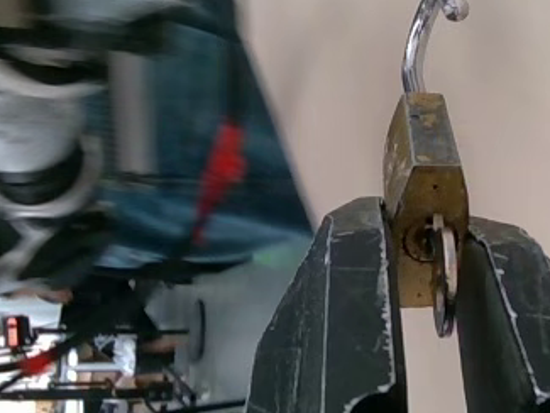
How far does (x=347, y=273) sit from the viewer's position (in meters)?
0.08

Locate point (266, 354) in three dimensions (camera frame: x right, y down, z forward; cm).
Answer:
(-0.1, 1.5, 6.9)

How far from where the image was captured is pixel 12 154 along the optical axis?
0.34 metres

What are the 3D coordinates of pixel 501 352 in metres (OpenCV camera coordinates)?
(0.023, 0.015, 0.067)

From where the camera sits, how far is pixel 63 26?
0.20 metres

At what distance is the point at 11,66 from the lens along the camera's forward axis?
8.11 inches

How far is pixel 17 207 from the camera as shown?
38.4 cm

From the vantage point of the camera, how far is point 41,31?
0.20 meters

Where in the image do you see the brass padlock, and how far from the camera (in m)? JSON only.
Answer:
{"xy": [427, 168], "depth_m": 0.086}

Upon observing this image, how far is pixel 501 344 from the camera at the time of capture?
67 millimetres

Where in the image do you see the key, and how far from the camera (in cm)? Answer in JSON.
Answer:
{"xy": [444, 285], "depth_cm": 8.7}

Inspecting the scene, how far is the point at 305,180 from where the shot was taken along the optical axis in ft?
1.31
